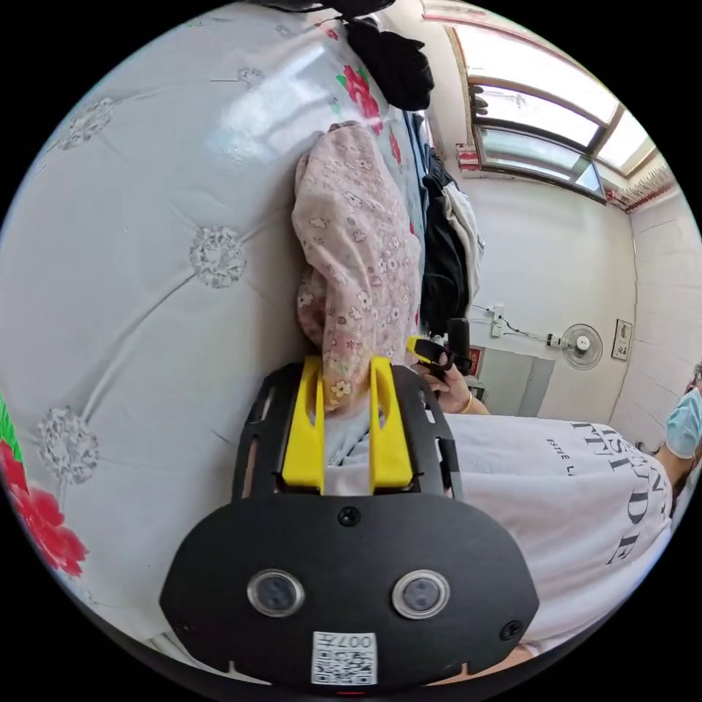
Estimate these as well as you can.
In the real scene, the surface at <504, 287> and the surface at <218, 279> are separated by 217.2 cm, point to point.
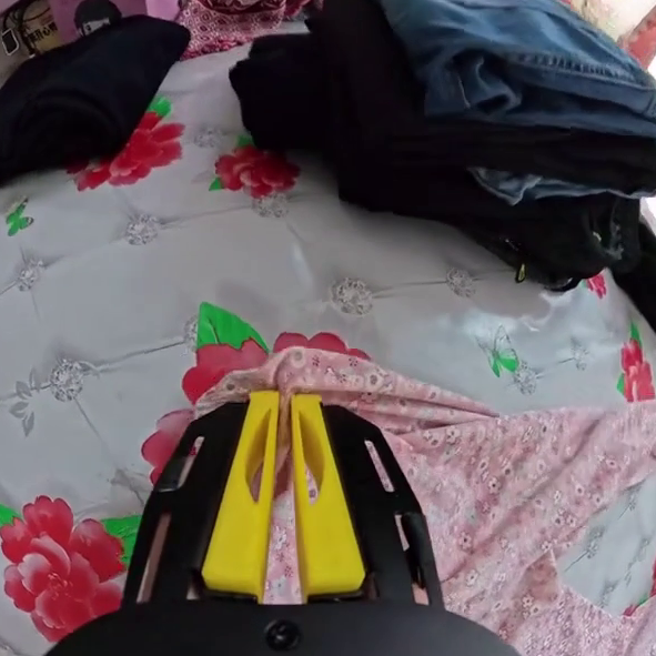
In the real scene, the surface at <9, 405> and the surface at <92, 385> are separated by 8.4 cm, point to point.
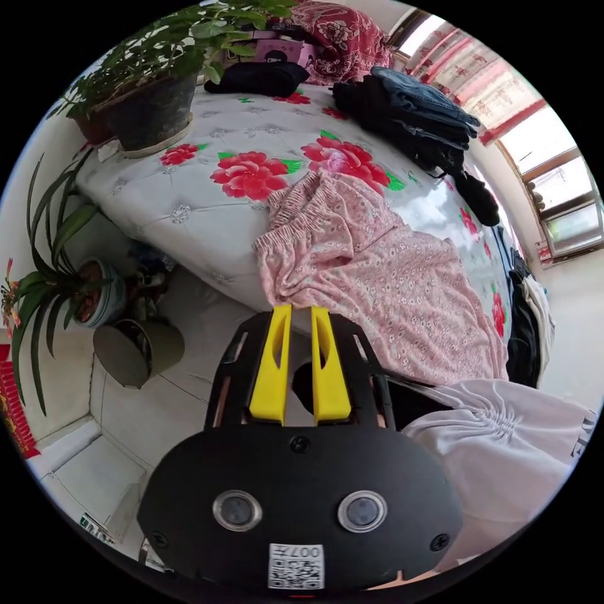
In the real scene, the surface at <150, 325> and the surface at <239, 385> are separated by 82.1 cm, point to point.
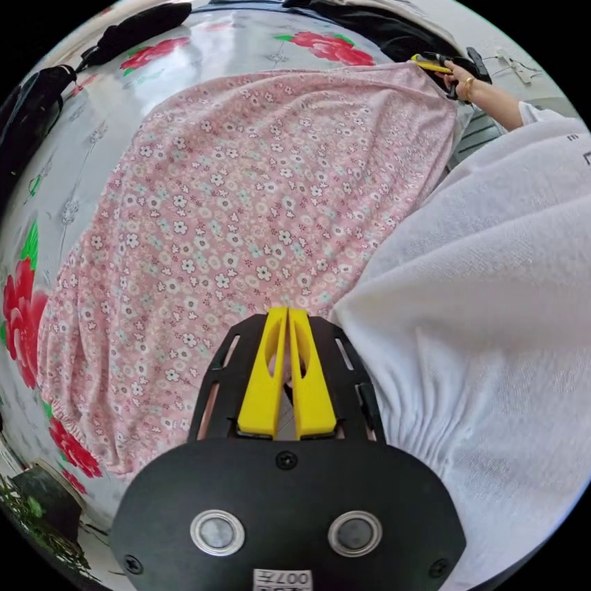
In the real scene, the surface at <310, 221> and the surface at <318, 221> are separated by 0.7 cm, point to point.
